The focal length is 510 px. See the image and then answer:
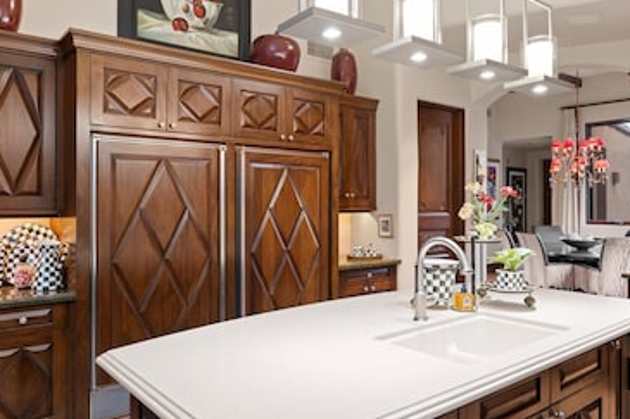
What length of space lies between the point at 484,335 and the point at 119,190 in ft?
7.02

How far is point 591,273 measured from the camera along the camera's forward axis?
6453 millimetres

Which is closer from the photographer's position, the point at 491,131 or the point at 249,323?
the point at 249,323

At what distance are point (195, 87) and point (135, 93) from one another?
1.37 ft

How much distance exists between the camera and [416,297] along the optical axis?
2.14 metres

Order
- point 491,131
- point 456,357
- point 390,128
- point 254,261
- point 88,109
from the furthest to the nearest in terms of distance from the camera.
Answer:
point 491,131 > point 390,128 > point 254,261 > point 88,109 > point 456,357

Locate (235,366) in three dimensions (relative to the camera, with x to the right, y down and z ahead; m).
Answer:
(-0.24, 0.46, 1.50)

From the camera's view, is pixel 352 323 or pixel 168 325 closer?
pixel 352 323

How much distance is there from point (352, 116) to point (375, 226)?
110 cm

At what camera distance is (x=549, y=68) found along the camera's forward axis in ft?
8.00

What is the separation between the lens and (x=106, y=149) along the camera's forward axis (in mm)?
2938

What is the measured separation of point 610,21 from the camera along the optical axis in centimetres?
417

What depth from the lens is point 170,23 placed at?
3776 mm

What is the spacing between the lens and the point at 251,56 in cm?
417

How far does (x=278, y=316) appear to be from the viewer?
218 centimetres

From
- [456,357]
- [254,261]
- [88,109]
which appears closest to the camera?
[456,357]

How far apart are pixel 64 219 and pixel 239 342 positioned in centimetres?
184

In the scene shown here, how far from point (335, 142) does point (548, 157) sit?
313 inches

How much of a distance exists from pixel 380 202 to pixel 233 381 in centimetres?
377

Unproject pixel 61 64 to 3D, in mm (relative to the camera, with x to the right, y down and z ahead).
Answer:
(-1544, -881, 3011)

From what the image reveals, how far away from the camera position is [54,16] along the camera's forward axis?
10.8 ft

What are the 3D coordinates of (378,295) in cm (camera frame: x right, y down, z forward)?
(32, 44, 266)

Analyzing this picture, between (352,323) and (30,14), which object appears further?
(30,14)
